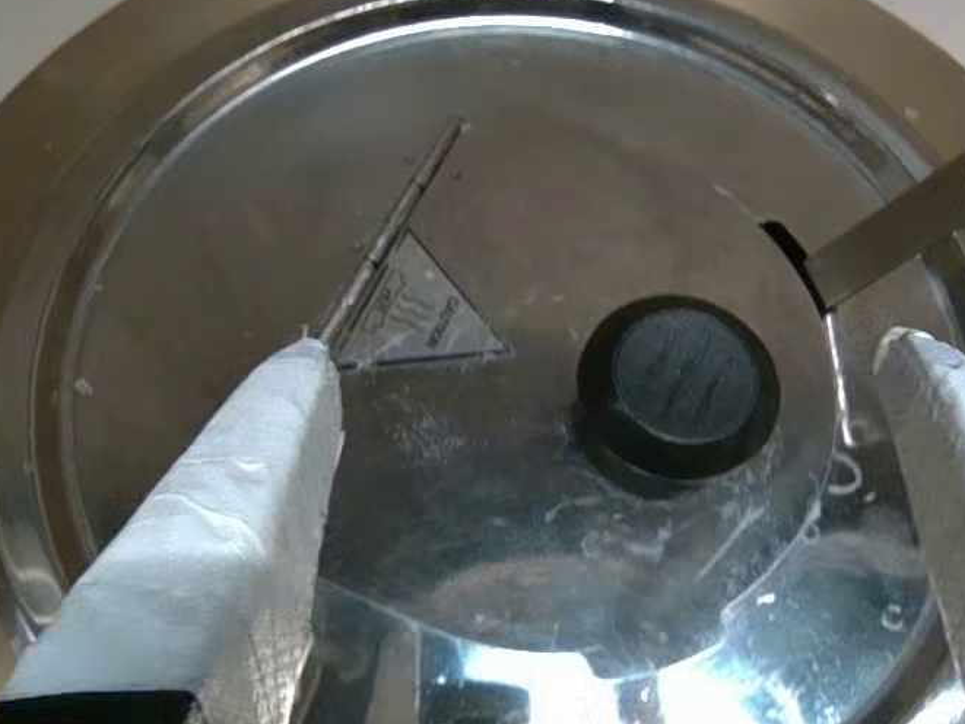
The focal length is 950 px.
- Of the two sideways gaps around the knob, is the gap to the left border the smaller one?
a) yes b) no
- b)
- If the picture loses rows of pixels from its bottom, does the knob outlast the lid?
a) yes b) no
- b)
